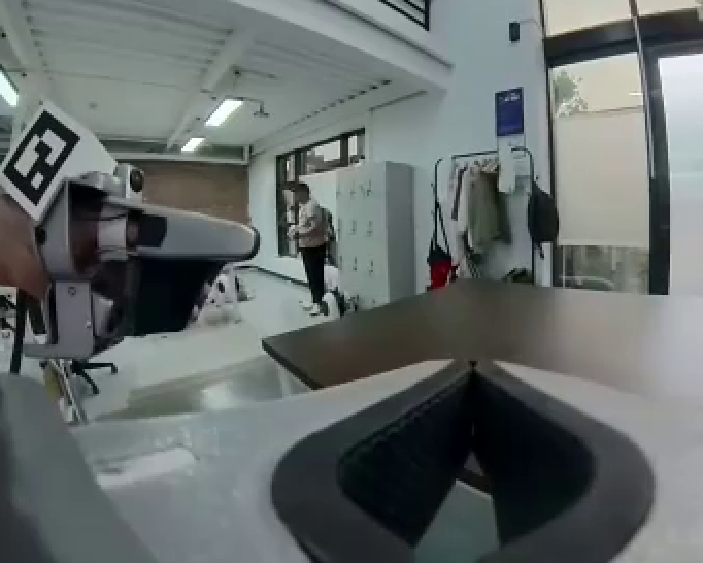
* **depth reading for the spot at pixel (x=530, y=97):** 6.7 feet
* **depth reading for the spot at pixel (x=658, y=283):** 5.7 feet
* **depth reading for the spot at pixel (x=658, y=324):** 1.5 feet
